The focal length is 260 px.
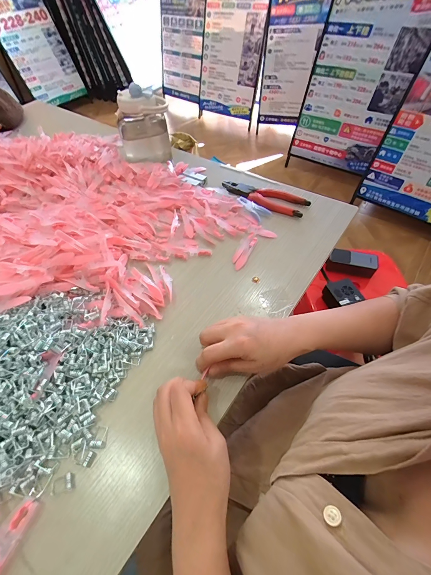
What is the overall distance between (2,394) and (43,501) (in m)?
0.124

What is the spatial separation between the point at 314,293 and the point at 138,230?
1.722 ft

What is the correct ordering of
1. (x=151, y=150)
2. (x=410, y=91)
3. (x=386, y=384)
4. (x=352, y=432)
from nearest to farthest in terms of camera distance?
1. (x=352, y=432)
2. (x=386, y=384)
3. (x=151, y=150)
4. (x=410, y=91)

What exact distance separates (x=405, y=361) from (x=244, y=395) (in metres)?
0.263

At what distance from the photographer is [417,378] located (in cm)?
20.9

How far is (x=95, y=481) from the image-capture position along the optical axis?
277 mm

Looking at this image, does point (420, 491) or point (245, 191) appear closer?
point (420, 491)

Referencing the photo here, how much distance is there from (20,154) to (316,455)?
79.8 cm

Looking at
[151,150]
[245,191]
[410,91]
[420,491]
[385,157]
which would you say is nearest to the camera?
[420,491]

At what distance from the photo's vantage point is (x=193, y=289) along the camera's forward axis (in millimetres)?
413

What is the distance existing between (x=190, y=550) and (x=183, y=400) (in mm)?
116

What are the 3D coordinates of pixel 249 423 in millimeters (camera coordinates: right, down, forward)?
(52, 206, 391)

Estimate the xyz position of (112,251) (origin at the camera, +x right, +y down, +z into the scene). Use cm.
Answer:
(-17.2, -6.1, 43.3)

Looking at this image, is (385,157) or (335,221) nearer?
(335,221)

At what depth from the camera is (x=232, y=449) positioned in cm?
36.2

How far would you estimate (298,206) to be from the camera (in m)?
0.508

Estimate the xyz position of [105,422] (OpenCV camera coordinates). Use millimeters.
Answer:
(-131, 160, 308)

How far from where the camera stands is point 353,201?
61.78 inches

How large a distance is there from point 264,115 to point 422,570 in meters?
2.677

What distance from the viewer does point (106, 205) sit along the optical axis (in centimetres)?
50.1

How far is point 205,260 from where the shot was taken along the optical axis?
1.474ft

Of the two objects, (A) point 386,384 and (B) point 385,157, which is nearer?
(A) point 386,384

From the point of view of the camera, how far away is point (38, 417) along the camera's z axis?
30.3 centimetres
